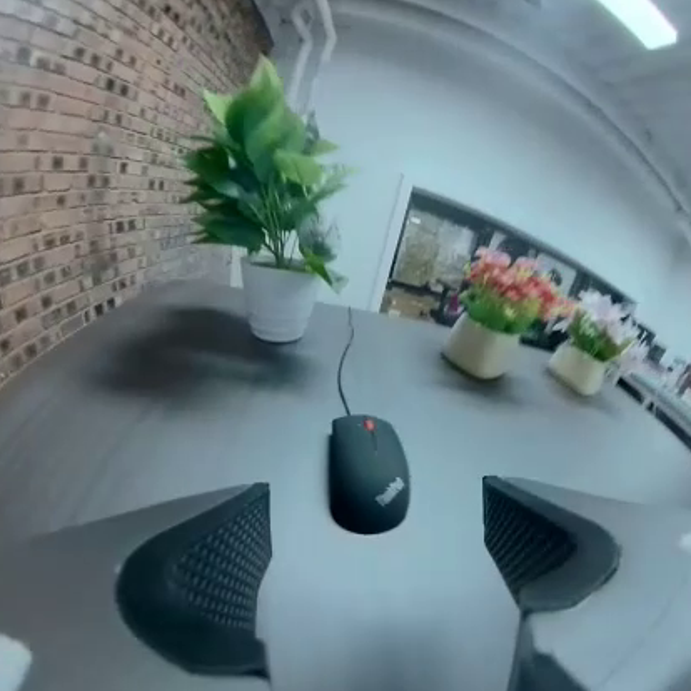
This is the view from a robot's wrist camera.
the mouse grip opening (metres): 0.060
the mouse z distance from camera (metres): 0.185
